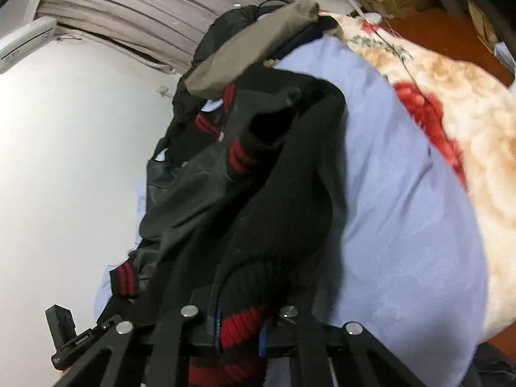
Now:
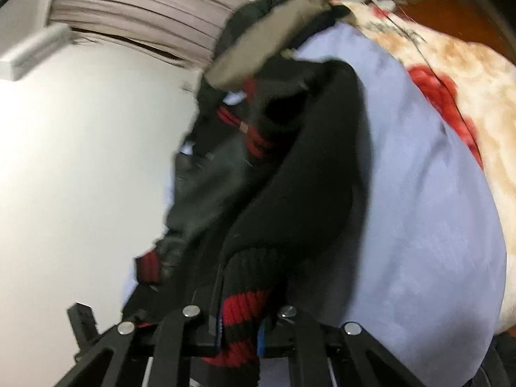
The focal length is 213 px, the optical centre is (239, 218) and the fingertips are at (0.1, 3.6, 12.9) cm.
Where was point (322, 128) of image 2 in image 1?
[305, 148]
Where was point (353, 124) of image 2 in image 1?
[337, 142]
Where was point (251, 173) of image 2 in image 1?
[231, 188]
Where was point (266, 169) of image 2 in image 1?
[246, 185]
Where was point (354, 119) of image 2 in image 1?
[338, 138]
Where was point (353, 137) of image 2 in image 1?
[336, 155]
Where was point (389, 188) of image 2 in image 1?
[372, 211]
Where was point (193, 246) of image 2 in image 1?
[170, 257]
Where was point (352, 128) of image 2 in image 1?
[335, 146]
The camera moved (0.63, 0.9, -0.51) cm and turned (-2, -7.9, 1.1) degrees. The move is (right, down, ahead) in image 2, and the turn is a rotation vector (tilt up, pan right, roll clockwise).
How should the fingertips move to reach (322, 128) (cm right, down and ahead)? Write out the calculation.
In image 1: (305, 148)
Lens distortion: too large to triangulate
Depth ≈ 13.1 cm
Right of the camera ≈ 5.8 cm
Down from the camera ≈ -6.3 cm
Offset = (right, down, depth) - fingertips = (5.8, -6.3, 13.1) - (0.1, 3.6, 12.9) = (5.7, -9.9, 0.2) cm
Would the fingertips close on that exact spot? no
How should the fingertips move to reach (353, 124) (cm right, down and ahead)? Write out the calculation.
In image 1: (337, 142)
Lens distortion: too large to triangulate
Depth ≈ 14.0 cm
Right of the camera ≈ 9.1 cm
Down from the camera ≈ -7.5 cm
Offset = (right, down, depth) - fingertips = (9.1, -7.5, 14.0) - (0.1, 3.6, 12.9) = (9.0, -11.1, 1.1) cm
Would the fingertips close on that exact spot? no
